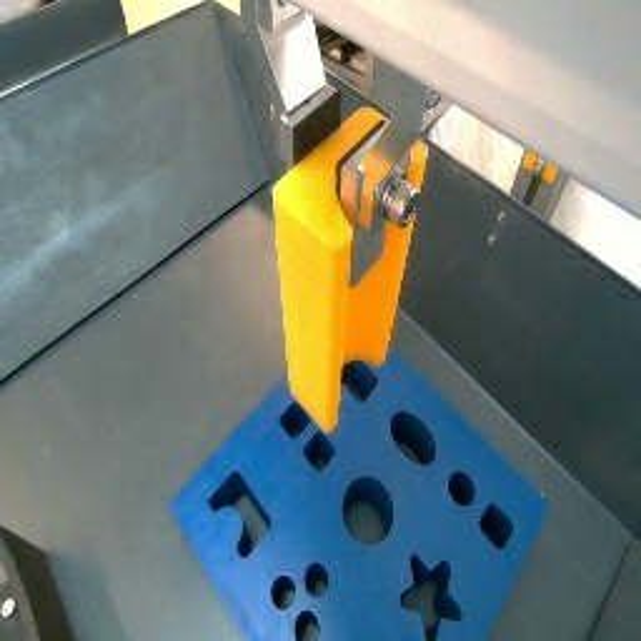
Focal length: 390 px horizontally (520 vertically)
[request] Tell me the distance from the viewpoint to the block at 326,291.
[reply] Approximately 129 mm.
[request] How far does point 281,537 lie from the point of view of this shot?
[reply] I'd estimate 318 mm.
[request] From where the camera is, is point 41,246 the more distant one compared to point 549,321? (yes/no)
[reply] Yes
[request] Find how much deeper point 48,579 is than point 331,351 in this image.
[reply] By about 190 mm.
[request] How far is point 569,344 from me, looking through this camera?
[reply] About 351 mm.
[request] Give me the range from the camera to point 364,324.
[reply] 189 mm.
